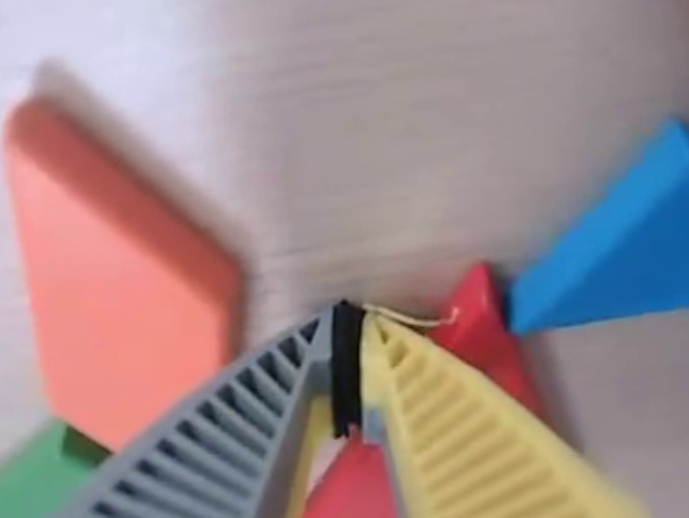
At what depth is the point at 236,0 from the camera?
82mm

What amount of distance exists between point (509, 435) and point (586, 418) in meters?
0.02

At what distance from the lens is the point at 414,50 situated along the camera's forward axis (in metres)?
0.09

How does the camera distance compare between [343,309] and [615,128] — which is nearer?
[615,128]

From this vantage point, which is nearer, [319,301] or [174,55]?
[174,55]

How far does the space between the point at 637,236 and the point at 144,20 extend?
5.6 cm

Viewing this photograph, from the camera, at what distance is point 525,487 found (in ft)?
0.28

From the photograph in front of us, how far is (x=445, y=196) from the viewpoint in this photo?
0.331 feet

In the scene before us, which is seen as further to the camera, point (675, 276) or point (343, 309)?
point (343, 309)

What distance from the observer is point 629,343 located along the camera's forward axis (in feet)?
0.31

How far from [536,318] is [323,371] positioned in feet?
0.09

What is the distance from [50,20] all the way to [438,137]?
43 mm

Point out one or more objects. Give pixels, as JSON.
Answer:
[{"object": "red triangle", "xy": [359, 515]}]

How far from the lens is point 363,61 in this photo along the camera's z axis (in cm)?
8.7

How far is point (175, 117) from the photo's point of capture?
93 mm

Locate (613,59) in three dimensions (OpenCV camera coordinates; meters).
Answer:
(0.029, -0.021, 0.086)

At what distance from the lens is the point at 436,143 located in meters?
0.10

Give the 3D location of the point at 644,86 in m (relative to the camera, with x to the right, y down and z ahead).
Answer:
(0.033, -0.019, 0.088)
